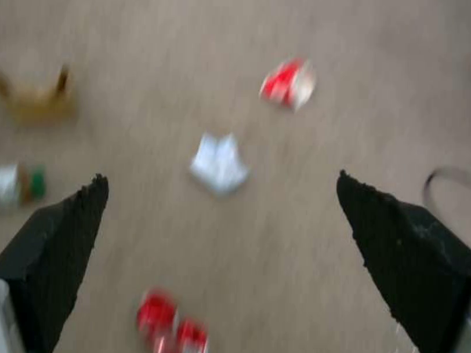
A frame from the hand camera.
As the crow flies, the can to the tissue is 29.2 centimeters.
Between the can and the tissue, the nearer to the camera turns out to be the can.
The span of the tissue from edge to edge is 11.5 centimeters.
